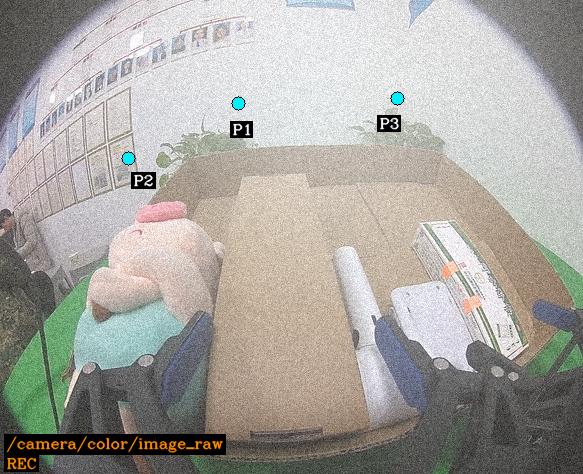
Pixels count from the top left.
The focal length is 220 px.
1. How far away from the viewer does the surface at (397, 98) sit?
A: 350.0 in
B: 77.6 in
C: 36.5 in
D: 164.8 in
C
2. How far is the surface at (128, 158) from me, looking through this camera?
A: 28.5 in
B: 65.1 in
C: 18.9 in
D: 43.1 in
D
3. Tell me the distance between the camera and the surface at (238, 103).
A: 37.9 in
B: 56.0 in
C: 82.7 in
A
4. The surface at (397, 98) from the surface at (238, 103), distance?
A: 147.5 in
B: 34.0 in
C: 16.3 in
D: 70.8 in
B
